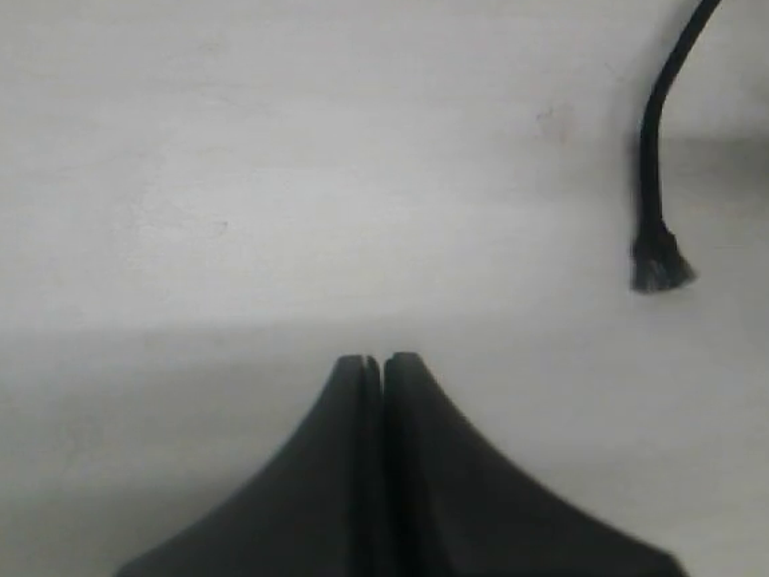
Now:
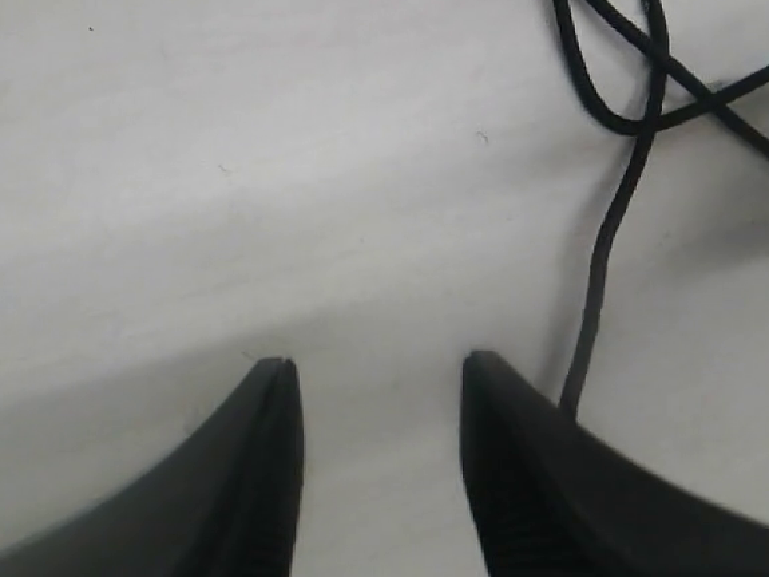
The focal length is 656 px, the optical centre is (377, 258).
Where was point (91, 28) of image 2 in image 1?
out of view
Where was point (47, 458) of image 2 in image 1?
[408, 103]
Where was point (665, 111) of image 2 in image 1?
out of view
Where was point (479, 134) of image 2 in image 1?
out of view
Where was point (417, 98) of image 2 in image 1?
out of view
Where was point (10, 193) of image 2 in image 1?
out of view
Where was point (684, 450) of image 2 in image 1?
out of view
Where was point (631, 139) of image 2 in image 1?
out of view
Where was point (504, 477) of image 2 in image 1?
on the gripper
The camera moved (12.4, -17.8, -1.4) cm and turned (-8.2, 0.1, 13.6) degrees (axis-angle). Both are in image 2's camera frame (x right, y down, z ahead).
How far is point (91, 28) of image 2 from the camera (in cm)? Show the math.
Match in image 1: out of view, so can't triangulate
Depth ≈ 26.2 cm
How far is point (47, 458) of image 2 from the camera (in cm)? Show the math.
Match in image 1: (408, 103)
Lens distortion: small
Corrected for the turn = (408, 103) rotated by (8.2, -0.1, -13.6) degrees = (358, -2)
Shift in y = -2 − 458 = -460 px
Pixels from centre = -2 − 258 = -260 px
Depth = (focal length × move down − pixels from centre × move ahead) / shift = (656 × (-17.8) − (-260) × (-1.4)) / (-460) = (-11676.8 − 364) / (-460) = -12040.8 / (-460) = 26.2 cm
